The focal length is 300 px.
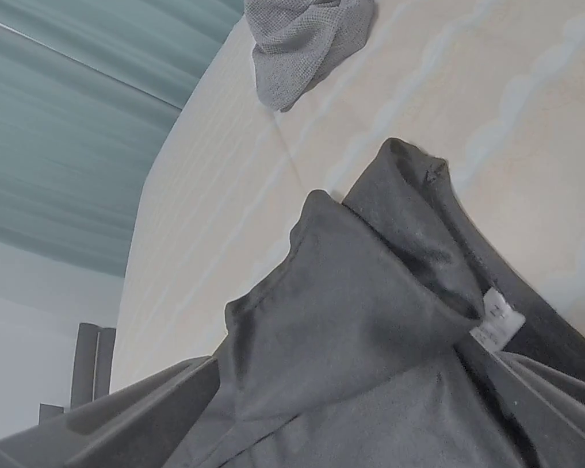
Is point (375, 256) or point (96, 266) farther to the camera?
point (96, 266)

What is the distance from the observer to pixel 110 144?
157.1 centimetres

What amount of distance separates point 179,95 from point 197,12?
43.5 centimetres

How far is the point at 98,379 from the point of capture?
1.864 m

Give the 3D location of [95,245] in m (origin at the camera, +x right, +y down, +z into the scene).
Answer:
(-1.541, 0.108, 2.155)

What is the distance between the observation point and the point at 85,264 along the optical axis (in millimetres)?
2275

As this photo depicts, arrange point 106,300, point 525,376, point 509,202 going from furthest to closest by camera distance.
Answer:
point 106,300
point 509,202
point 525,376

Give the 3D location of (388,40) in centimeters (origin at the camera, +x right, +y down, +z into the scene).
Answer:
(7.6, -16.2, 21.0)

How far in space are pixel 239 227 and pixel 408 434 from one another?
0.254 meters

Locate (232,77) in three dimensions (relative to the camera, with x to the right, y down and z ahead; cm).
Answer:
(-13.9, -33.3, 59.7)

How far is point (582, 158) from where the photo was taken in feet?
0.276

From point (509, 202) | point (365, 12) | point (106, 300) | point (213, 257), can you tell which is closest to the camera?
point (509, 202)

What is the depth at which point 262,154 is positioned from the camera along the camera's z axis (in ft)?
1.093

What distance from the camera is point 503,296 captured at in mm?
103

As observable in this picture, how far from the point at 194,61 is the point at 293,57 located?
1.355m

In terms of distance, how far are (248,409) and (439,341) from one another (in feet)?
0.472

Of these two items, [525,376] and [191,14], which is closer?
[525,376]

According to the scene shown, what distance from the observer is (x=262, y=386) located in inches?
7.58

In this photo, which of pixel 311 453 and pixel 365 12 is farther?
pixel 365 12

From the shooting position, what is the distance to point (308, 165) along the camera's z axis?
251mm

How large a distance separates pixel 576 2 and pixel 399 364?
0.711 feet

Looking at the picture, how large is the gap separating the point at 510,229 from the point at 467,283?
1.21 inches

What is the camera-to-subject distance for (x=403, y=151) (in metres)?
0.159
